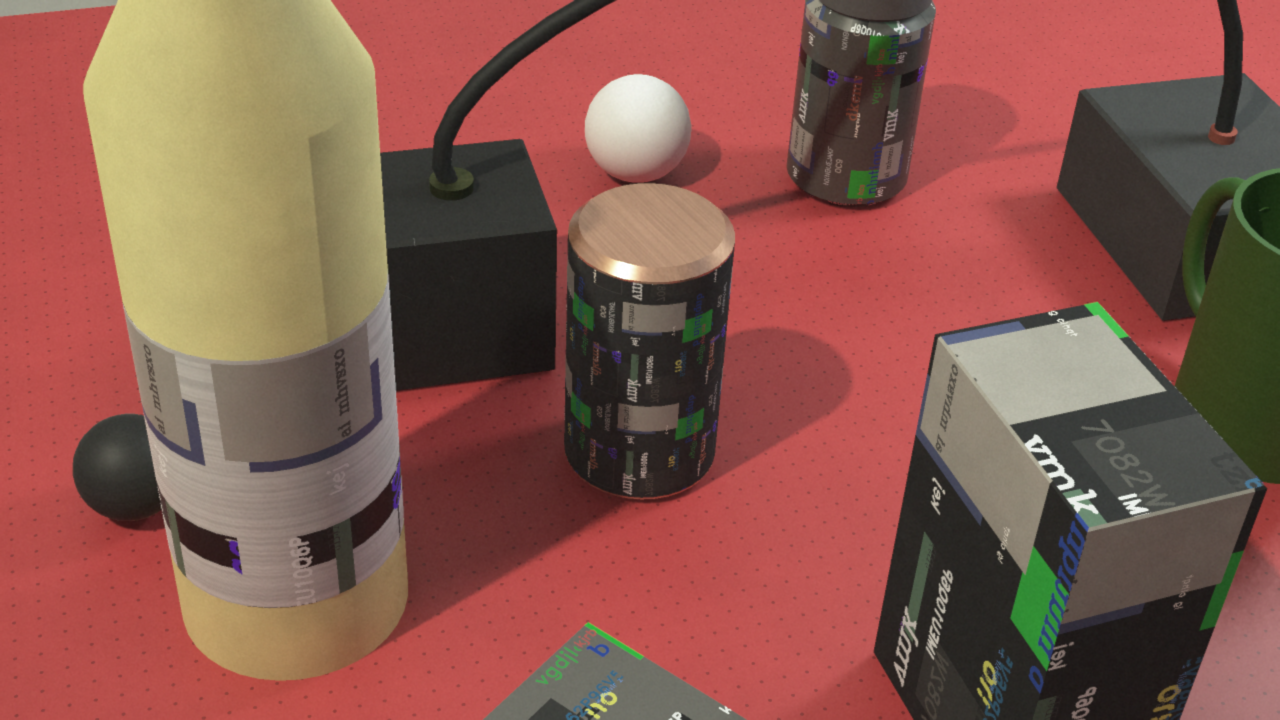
How far into the scene is the mug at (1237,320), counting from the camera?
[a] 1.342 m
[b] 0.711 m
[c] 2.533 m
[d] 4.779 m
Answer: b
Camera-to-ball at (117,469) range?
[a] 1.006 m
[b] 0.667 m
Answer: b
For this image, determine the depth of the can at (645,338).
[a] 1.125 m
[b] 0.658 m
[c] 1.924 m
[d] 0.385 m
Answer: b
Could you estimate how far pixel (657,267) is from the camera?
[a] 0.642 m
[b] 0.360 m
[c] 1.144 m
[d] 0.202 m
Answer: a
Which is nearest the camera out of pixel (268,273) and pixel (361,492)?
[a] pixel (268,273)
[b] pixel (361,492)
Answer: a
Distance of pixel (400,345) from the lens?
[a] 0.487 m
[b] 0.317 m
[c] 0.749 m
Answer: c
Depth order question: does pixel (301,535) come after pixel (1245,106) going away from the camera?
[a] Yes
[b] No
Answer: b
